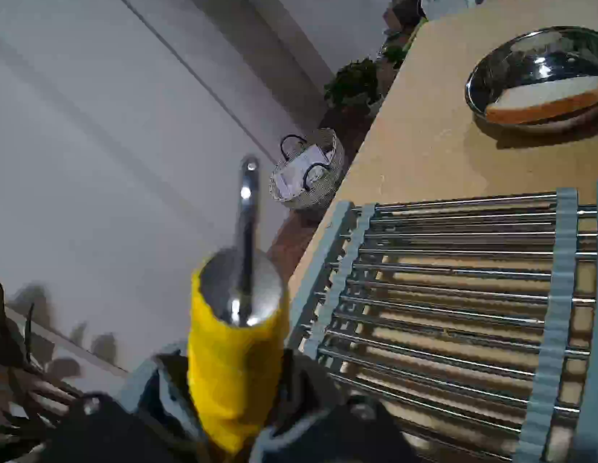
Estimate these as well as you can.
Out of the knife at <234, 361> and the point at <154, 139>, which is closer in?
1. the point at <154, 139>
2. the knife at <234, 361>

2

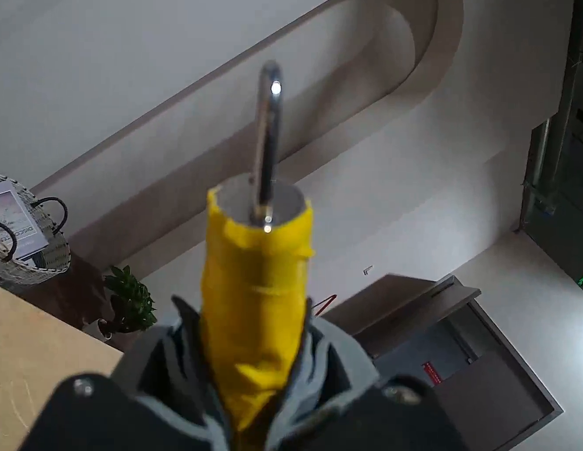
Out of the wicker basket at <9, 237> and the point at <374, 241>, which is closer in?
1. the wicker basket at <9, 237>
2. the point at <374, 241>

1

